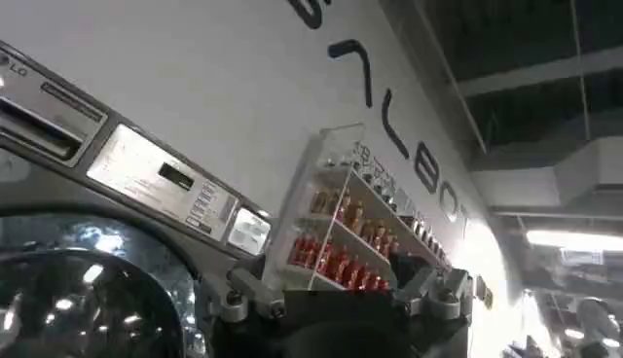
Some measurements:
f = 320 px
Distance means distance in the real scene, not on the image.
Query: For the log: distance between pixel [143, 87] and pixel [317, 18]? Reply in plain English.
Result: Looks like 1.37 m.
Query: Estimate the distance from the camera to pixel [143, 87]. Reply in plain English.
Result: I'd say 1.38 m.
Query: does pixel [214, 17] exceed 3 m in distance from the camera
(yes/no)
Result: No
